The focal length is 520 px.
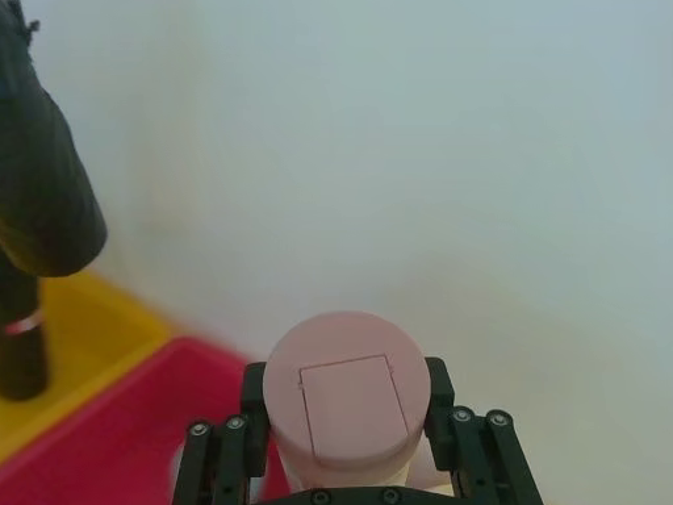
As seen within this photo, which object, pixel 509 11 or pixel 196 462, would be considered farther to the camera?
pixel 509 11

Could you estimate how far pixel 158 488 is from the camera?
334 millimetres

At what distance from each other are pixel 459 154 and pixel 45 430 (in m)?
0.270

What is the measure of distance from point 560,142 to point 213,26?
0.189 meters

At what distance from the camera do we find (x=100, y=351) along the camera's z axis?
404mm

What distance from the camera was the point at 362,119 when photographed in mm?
262

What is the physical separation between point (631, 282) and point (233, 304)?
0.799ft

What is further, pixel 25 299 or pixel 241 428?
pixel 25 299

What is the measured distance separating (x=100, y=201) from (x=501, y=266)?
0.966ft

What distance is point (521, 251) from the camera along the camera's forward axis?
0.247m

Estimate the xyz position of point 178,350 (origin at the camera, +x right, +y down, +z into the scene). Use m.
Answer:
(-0.112, 0.069, 0.360)

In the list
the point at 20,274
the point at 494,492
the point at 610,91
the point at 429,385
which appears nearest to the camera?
the point at 494,492

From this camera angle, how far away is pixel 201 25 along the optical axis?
0.936ft

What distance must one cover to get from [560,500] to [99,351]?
342mm

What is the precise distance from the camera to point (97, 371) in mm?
397

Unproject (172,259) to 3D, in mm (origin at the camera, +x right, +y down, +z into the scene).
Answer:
(-120, 5, 374)

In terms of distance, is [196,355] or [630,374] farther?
[196,355]

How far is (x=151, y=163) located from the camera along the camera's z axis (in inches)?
13.63

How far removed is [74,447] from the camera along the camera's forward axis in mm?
303

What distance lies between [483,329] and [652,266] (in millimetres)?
84

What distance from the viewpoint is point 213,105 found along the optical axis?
0.304 meters

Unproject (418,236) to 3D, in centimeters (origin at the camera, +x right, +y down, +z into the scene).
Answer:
(4.3, -0.8, 27.2)

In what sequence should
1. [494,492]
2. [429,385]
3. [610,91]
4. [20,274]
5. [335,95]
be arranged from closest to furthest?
[494,492] < [429,385] < [610,91] < [335,95] < [20,274]
